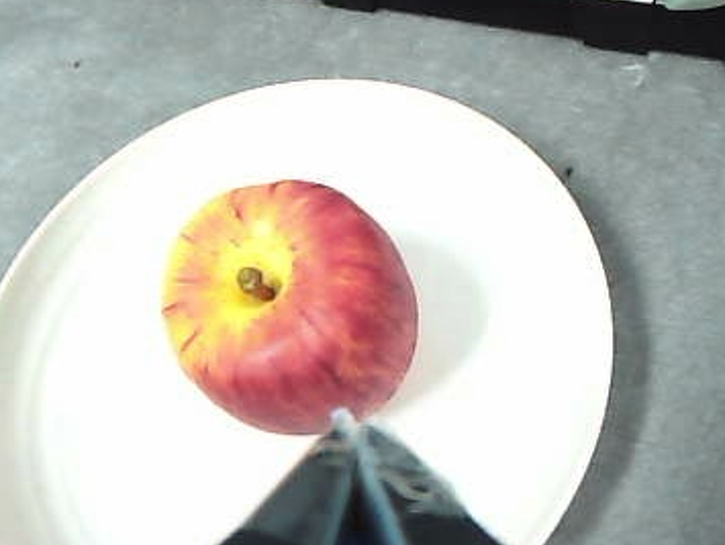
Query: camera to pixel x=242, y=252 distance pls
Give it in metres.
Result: Roughly 0.244 m from the viewpoint.
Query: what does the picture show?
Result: A red and yellow apple sits on a round white plate on a grey surface, with the tip of a dark gripper at the bottom edge.
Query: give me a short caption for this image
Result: Apple on a white plate
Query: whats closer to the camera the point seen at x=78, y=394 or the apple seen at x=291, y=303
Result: The apple is closer to the camera.
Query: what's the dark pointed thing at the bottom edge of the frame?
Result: the gripper's fingers
